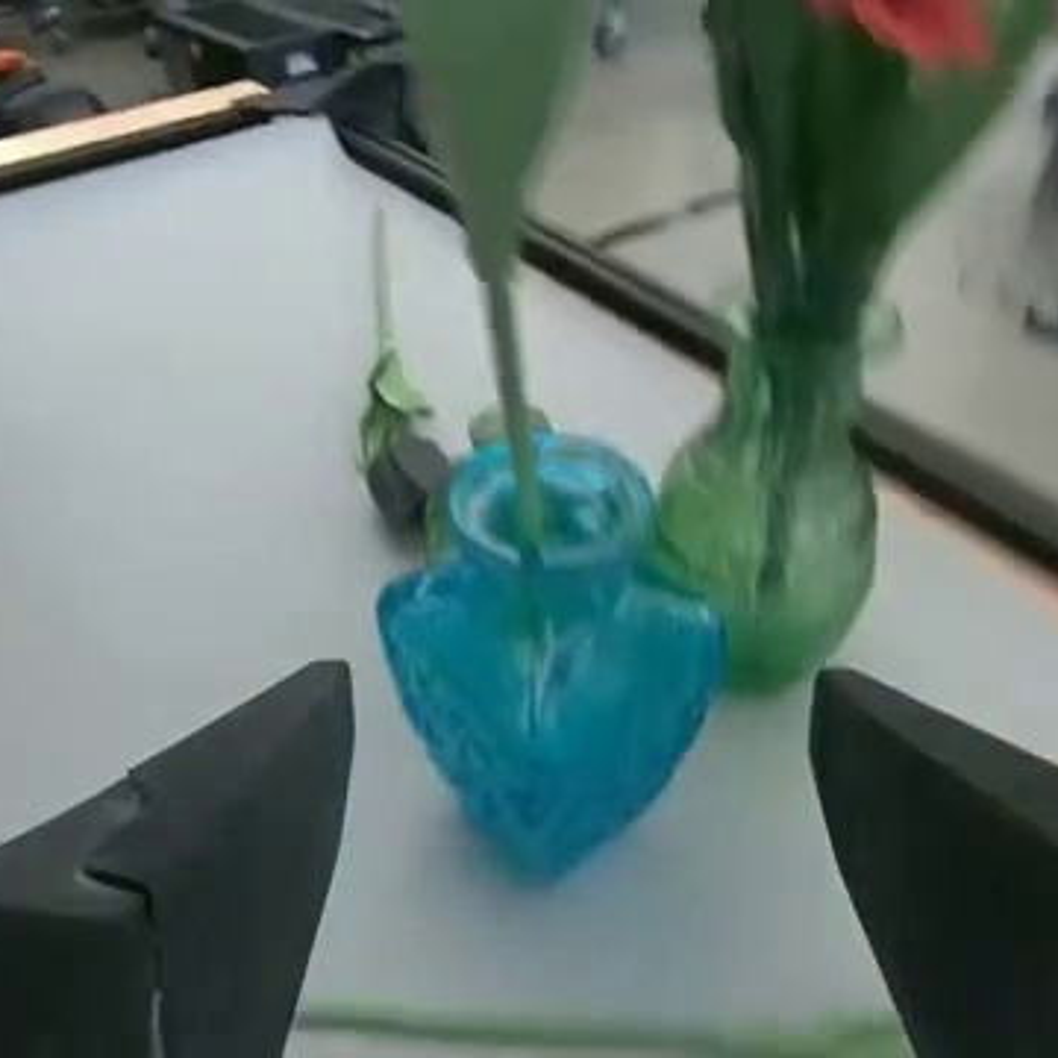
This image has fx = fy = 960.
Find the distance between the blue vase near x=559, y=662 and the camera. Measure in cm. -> 21.7cm from the camera.
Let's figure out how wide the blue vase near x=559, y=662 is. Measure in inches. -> Maybe 3.0in.
